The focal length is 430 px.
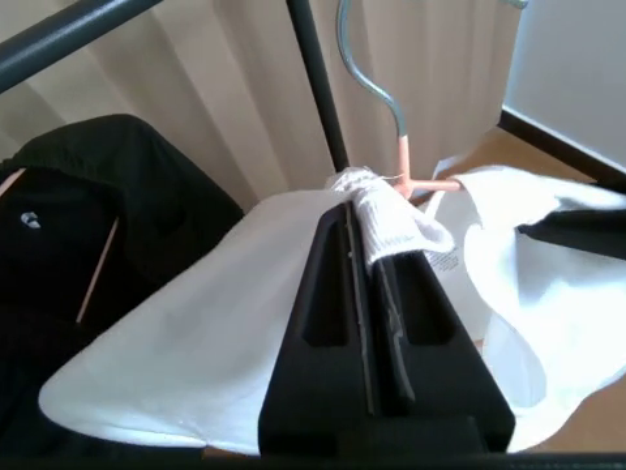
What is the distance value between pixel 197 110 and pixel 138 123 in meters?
0.315

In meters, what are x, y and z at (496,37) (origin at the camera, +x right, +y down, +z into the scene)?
(0.573, -0.618, 1.295)

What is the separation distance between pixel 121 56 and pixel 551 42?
4.159 feet

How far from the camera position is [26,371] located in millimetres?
335

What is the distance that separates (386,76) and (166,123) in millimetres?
567

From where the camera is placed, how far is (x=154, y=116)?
767 millimetres

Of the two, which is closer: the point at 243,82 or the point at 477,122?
the point at 243,82

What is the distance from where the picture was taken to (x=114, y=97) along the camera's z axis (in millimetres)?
696

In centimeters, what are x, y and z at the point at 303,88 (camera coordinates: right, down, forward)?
(-2.0, -32.2, 92.7)

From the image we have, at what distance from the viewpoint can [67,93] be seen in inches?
25.46

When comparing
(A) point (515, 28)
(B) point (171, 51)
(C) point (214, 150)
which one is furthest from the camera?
(A) point (515, 28)

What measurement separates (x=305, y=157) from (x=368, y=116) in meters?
0.201

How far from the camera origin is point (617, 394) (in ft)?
3.572

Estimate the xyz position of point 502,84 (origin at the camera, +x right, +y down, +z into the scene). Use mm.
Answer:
(695, -552, 1517)

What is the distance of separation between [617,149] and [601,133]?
0.070m

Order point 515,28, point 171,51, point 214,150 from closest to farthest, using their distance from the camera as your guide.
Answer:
point 171,51 → point 214,150 → point 515,28

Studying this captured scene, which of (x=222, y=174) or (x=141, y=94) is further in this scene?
(x=222, y=174)

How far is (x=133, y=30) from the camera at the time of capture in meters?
0.654

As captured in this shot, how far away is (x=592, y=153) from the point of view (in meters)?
1.408

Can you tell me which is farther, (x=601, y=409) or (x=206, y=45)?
(x=601, y=409)

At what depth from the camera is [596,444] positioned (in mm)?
1027

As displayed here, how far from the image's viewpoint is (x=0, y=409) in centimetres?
31.6

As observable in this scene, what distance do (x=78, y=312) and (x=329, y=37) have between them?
0.707 meters
